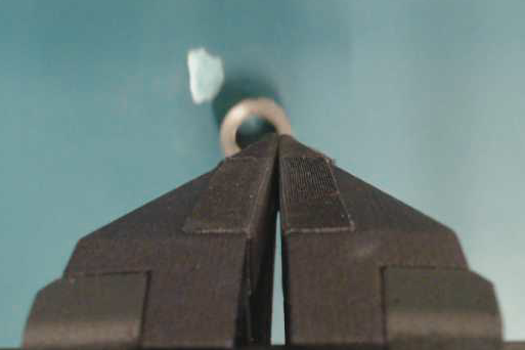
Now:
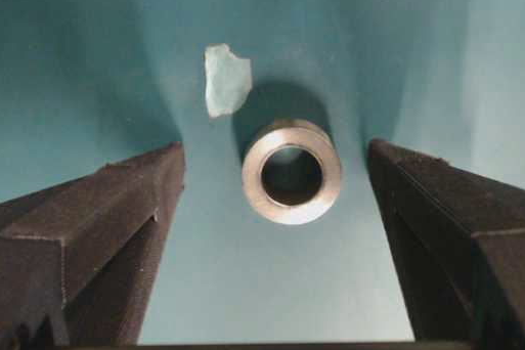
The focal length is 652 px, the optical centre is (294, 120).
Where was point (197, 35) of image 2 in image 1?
[180, 43]
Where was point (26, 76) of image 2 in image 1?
[60, 84]
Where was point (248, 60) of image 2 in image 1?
[219, 58]
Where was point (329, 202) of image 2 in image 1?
hidden
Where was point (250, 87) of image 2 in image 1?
[222, 78]
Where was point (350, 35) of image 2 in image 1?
[291, 33]
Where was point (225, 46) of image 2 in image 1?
[202, 49]
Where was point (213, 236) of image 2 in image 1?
hidden
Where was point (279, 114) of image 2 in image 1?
[245, 95]
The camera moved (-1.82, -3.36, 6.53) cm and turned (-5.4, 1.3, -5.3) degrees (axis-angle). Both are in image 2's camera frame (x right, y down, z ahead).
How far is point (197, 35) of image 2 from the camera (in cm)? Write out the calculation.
Same point in image 1: (180, 43)
Lens distortion: small
Without the rotation = (180, 43) rotated by (5.4, -1.3, 5.3) degrees = (173, -32)
Disparity in y = -32 - 35 = -67 px
Pixels from centre = -32 - 120 = -152 px
Depth = (focal length * move down - pixels from centre * move ahead) / disparity = (652 * (-3.36) - (-152) * 6.53) / (-67) = (-2190.72 - (-992.56)) / (-67) = -1198.16 / (-67) = 17.9 cm
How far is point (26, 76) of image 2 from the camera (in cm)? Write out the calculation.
Same point in image 1: (60, 84)
Lens distortion: small
Without the rotation = (60, 84) rotated by (5.4, -1.3, 5.3) degrees = (48, -1)
Disparity in y = -1 - 76 = -77 px
Pixels from centre = -1 - 120 = -121 px
Depth = (focal length * move down - pixels from centre * move ahead) / disparity = (652 * (-3.36) - (-121) * 6.53) / (-77) = (-2190.72 - (-790.13)) / (-77) = -1400.59 / (-77) = 18.2 cm
